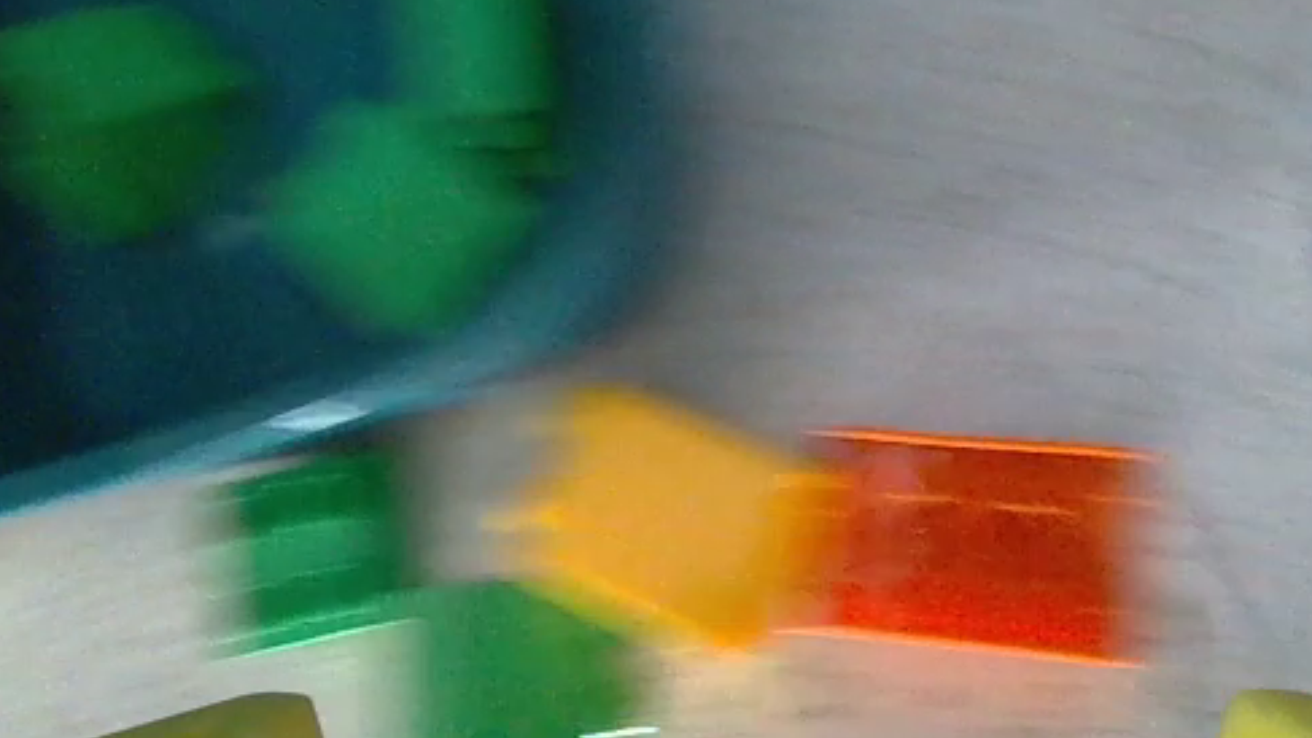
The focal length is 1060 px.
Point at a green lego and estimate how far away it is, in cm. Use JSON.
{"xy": [109, 103], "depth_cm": 19.7}
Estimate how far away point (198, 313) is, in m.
0.217
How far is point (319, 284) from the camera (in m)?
0.212
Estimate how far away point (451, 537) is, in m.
0.202
